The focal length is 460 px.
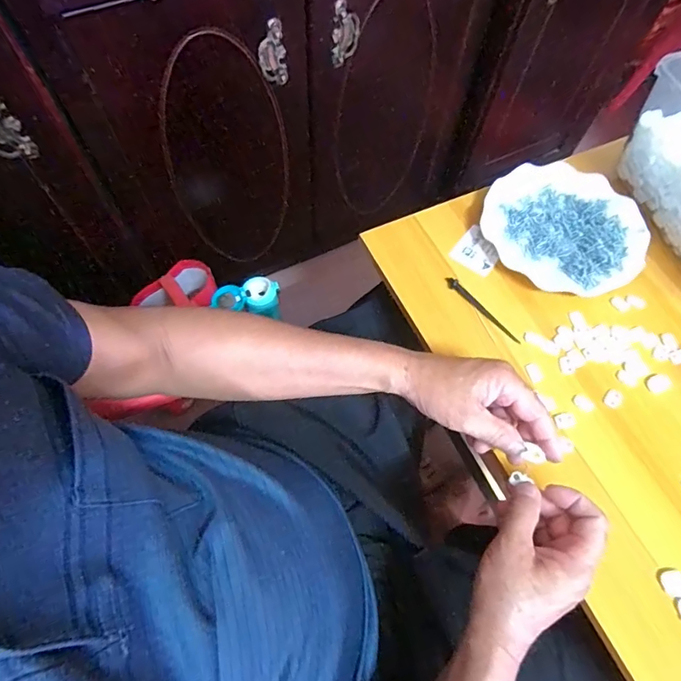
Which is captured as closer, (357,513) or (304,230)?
(357,513)

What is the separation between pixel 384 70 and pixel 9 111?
21.89 inches

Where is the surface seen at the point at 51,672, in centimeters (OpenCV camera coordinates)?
(-11.3, 13.0, 18.1)

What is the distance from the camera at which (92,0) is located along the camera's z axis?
48.8 cm

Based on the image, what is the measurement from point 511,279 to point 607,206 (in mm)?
160

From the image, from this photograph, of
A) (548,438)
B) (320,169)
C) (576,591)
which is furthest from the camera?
(320,169)

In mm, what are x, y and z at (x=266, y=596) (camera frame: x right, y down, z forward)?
(-48, 166, 299)

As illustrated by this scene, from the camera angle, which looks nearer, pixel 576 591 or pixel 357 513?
pixel 576 591

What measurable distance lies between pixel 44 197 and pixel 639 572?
2.537 feet

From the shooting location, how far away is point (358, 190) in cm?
97.4

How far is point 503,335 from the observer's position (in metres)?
0.499

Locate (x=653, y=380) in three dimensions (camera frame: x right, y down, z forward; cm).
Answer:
(32.0, 4.1, 47.2)

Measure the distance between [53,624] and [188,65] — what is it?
61.8 cm

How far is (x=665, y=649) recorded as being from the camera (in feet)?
1.244

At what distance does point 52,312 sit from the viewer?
305 millimetres

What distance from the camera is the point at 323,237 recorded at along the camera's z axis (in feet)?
3.394

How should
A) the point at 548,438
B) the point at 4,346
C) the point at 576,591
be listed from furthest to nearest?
the point at 548,438 → the point at 576,591 → the point at 4,346

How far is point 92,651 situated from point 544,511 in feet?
1.097

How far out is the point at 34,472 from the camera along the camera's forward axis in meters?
0.224

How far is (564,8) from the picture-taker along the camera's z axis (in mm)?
764

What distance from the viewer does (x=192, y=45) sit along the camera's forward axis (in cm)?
56.9

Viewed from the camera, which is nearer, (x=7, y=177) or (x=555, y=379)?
(x=555, y=379)

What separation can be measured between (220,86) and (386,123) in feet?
1.143
